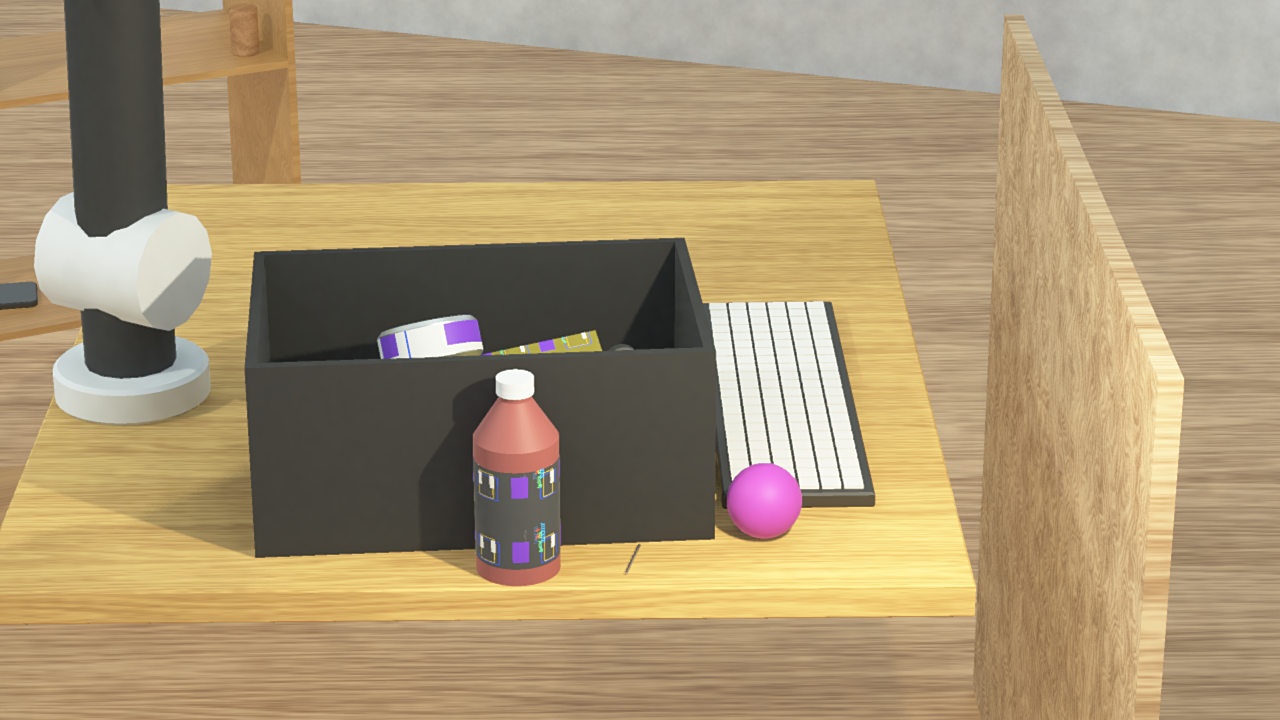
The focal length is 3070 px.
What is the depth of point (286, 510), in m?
2.506
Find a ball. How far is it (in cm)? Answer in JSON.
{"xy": [764, 500], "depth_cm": 251.5}
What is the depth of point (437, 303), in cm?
271.5
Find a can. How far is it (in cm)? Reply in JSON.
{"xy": [433, 339], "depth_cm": 252.7}
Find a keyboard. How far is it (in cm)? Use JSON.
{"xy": [787, 400], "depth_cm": 277.0}
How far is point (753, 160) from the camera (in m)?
5.334
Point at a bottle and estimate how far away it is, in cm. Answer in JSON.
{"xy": [516, 487], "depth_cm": 243.8}
